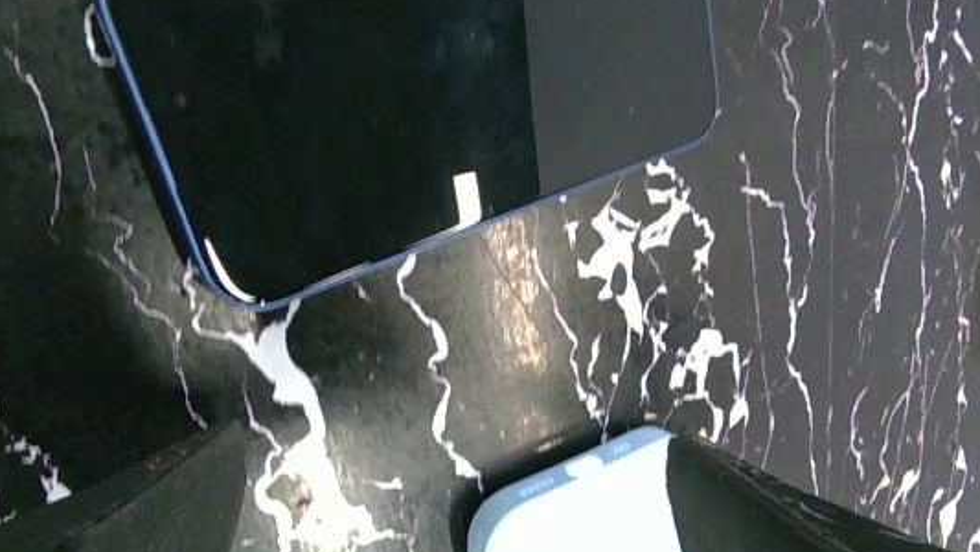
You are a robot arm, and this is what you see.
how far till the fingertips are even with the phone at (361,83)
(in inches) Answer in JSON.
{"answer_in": 2.3}
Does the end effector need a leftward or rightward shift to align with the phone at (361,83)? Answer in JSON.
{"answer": "left"}
